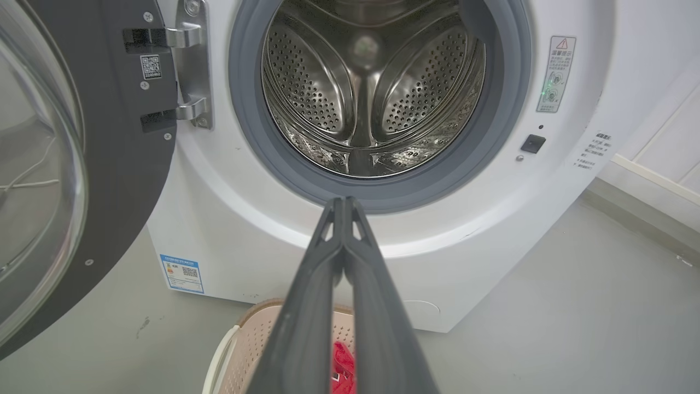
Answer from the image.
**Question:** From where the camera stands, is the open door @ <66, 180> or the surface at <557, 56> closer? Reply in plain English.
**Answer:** Checking the open door @ <66, 180> against the surface at <557, 56>, the one with less depth is the open door @ <66, 180>.

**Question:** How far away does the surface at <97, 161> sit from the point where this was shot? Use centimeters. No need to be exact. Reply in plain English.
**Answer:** Along the camera's viewing axis, the surface at <97, 161> is 24 cm out.

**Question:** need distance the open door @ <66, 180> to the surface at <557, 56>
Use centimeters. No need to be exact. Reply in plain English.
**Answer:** The open door @ <66, 180> and the surface at <557, 56> sit about 45 cm from each other.

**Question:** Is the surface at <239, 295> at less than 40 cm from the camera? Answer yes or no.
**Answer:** no

